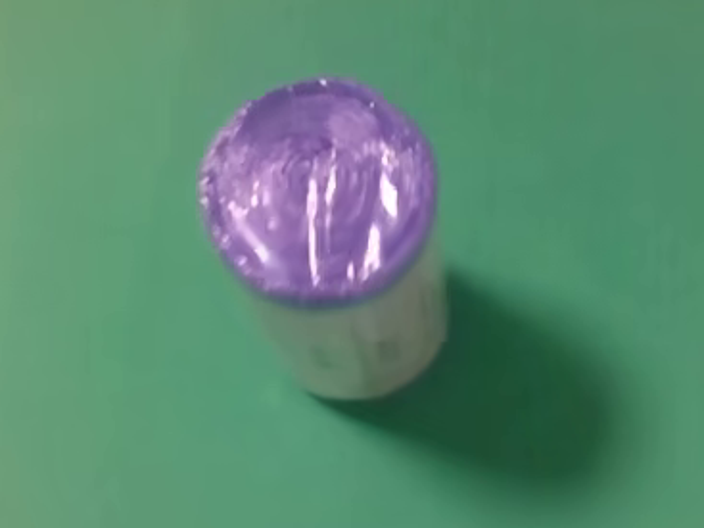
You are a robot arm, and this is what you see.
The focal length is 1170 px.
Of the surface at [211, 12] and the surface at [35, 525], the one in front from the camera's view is the surface at [35, 525].
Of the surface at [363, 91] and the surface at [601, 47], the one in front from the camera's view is the surface at [363, 91].
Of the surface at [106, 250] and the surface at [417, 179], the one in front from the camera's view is the surface at [417, 179].
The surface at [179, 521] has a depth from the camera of 40 cm.
